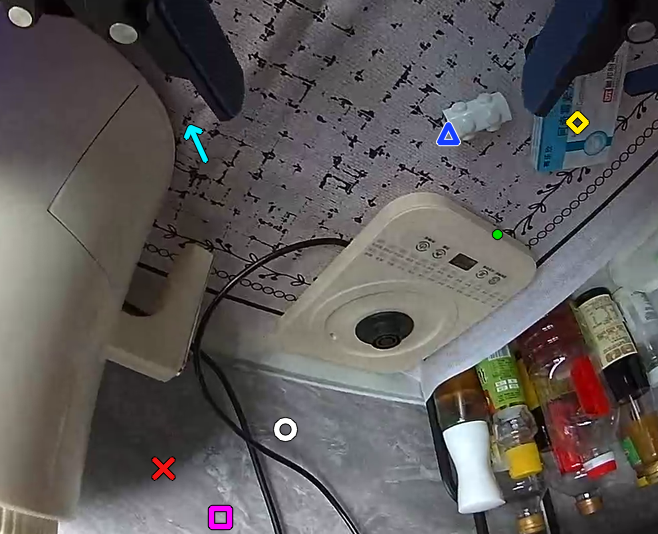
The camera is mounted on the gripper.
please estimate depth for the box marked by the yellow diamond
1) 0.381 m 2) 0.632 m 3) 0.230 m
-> 3) 0.230 m
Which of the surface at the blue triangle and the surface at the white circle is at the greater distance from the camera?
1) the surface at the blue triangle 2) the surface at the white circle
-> 2) the surface at the white circle
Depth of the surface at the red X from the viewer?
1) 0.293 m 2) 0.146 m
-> 1) 0.293 m
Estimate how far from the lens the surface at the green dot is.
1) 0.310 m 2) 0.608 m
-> 1) 0.310 m
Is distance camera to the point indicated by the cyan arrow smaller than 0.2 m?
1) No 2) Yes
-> 1) No
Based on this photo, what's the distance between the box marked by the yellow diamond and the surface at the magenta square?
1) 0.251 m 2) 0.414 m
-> 2) 0.414 m
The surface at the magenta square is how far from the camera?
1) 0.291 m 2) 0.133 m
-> 1) 0.291 m
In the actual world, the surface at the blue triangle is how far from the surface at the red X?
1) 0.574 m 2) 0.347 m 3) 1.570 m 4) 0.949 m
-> 2) 0.347 m
